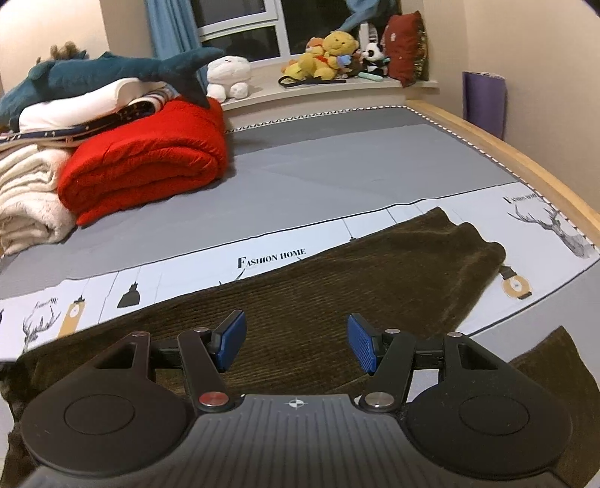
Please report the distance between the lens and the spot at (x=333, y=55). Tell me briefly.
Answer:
That's 112.9 centimetres.
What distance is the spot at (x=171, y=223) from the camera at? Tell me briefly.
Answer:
The spot at (x=171, y=223) sits about 66.0 centimetres away.
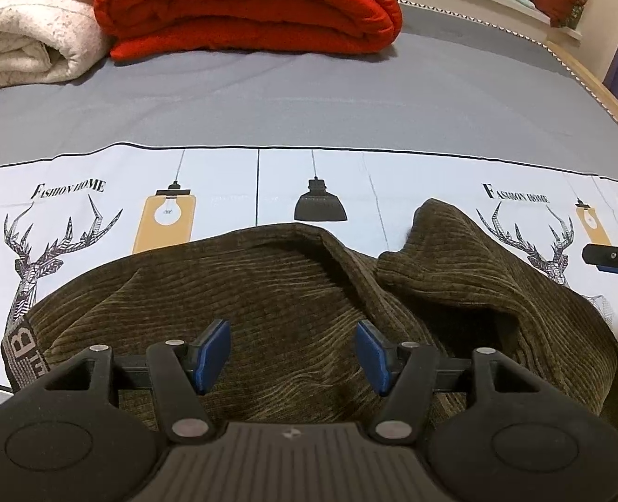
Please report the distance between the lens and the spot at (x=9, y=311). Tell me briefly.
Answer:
That's 25.7 centimetres.
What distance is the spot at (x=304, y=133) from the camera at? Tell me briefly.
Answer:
The spot at (x=304, y=133) sits about 44.6 centimetres away.
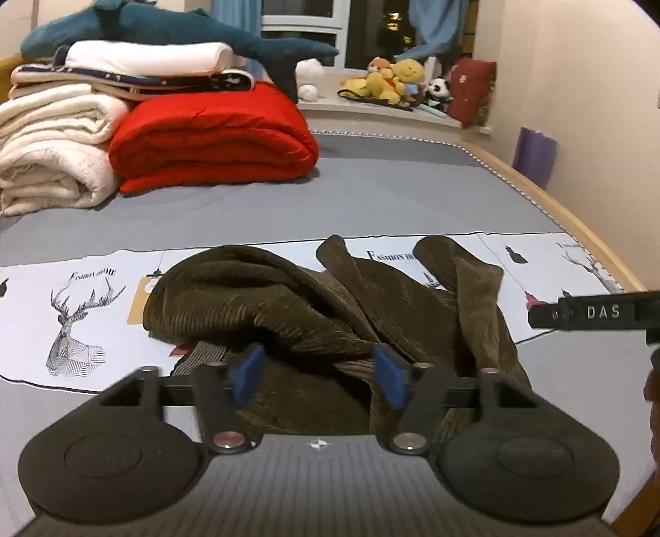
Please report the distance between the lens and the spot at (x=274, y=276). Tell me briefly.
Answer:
That's 38.6 centimetres.
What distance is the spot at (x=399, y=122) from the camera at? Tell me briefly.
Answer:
The spot at (x=399, y=122) sits about 125.0 centimetres away.
